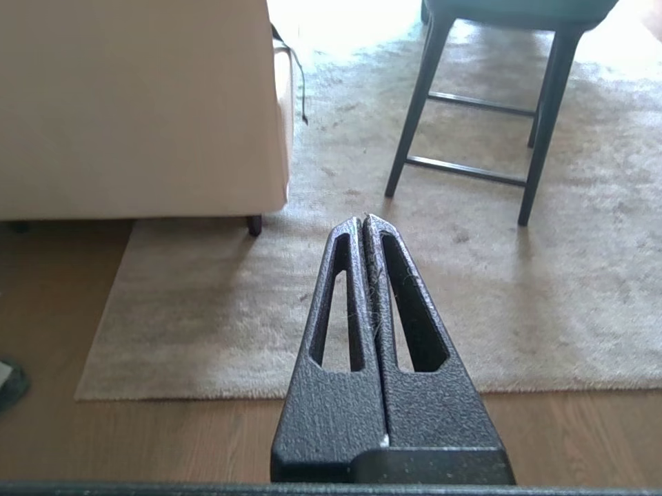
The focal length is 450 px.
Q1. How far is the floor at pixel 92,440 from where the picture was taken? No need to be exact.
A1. 86 centimeters.

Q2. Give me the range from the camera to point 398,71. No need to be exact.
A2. 172 centimeters.

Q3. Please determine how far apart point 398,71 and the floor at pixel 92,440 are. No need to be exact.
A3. 155 centimeters.

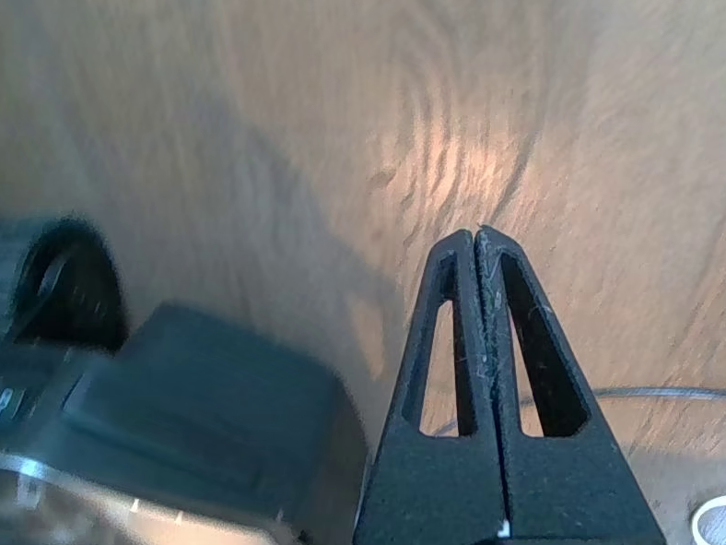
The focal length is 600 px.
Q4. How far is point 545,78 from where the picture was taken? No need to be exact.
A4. 38 centimeters.

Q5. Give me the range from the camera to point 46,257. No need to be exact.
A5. 46 centimeters.

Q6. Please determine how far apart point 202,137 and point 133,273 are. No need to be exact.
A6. 17 centimeters.

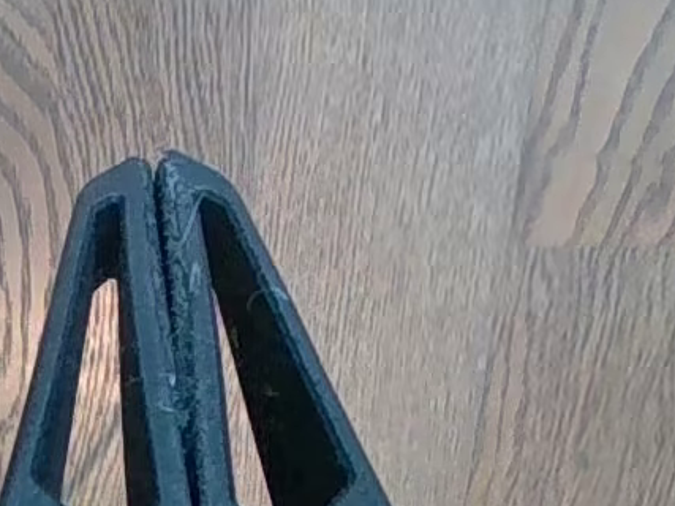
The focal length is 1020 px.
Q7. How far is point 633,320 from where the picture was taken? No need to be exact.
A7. 55 centimeters.

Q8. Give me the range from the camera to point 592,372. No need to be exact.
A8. 55 centimeters.

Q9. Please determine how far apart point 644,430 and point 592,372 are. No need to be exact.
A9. 5 centimeters.

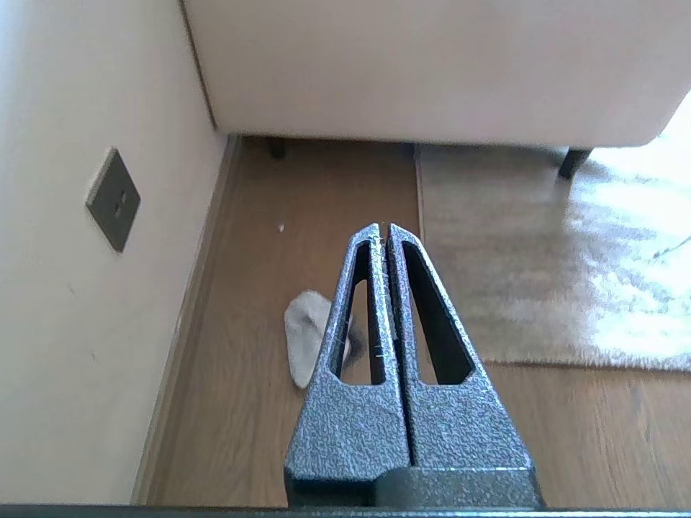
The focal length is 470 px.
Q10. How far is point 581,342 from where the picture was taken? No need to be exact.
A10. 82 centimeters.

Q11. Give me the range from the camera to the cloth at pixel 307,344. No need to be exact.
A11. 77 centimeters.

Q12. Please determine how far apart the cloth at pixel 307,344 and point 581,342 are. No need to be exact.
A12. 48 centimeters.

